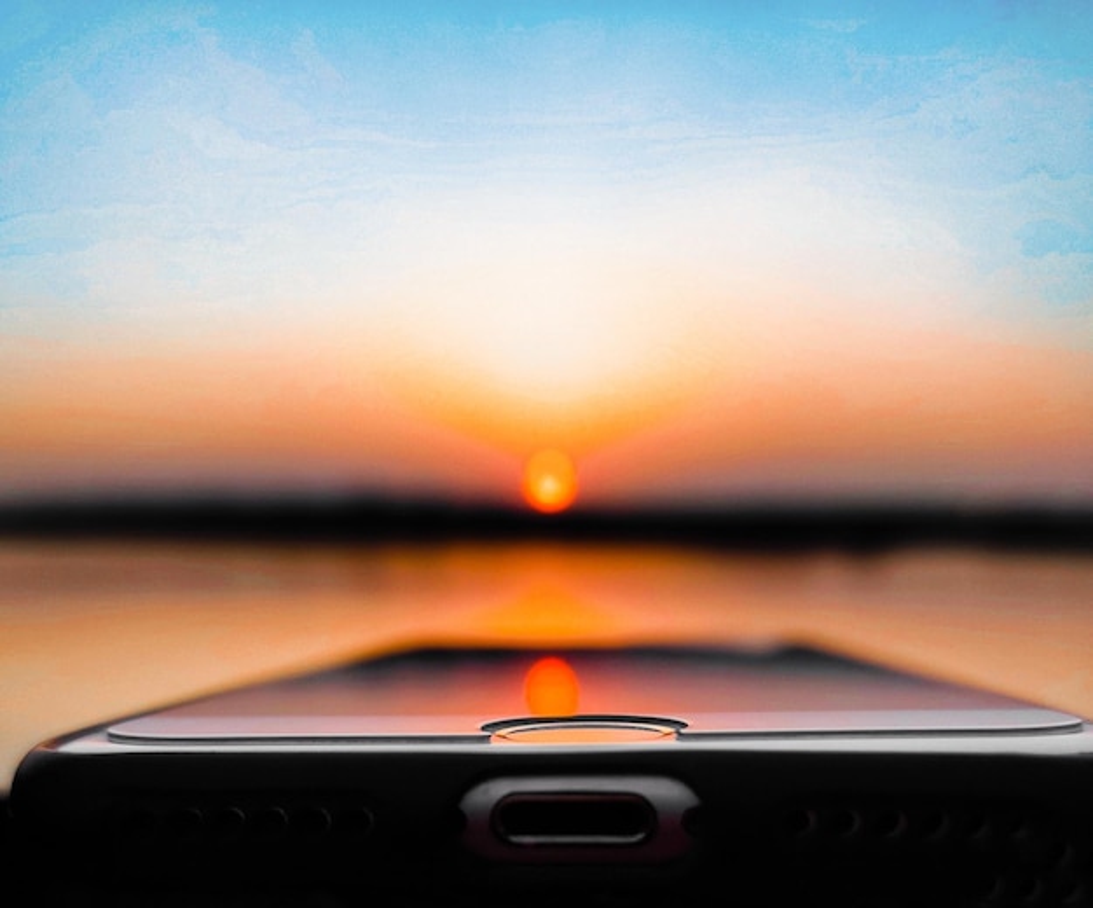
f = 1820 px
- Longest visible extent of the charging port cutout at (578, 819)? [mm]
= 13
- Do you think the phone screen or the charging port cutout at (578, 819) is closer to the camera?
= charging port cutout
